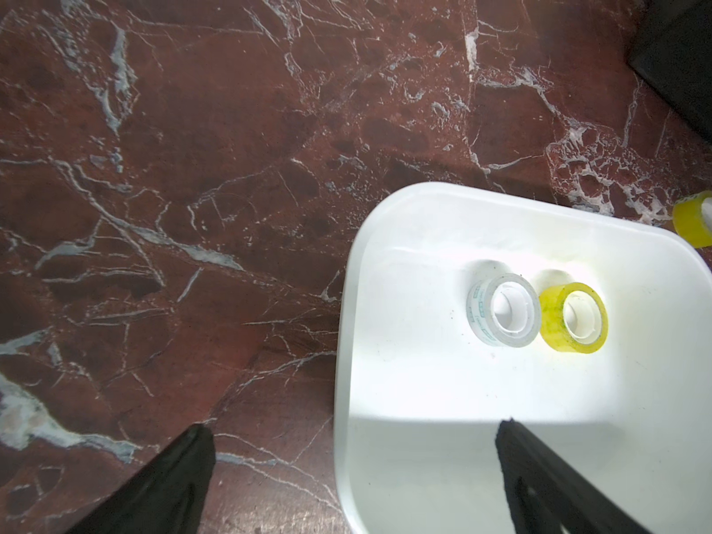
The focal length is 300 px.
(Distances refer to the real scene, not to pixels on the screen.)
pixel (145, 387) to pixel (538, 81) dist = 37 cm
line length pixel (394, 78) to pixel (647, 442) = 30 cm
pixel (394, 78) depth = 23 cm
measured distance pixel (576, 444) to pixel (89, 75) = 40 cm
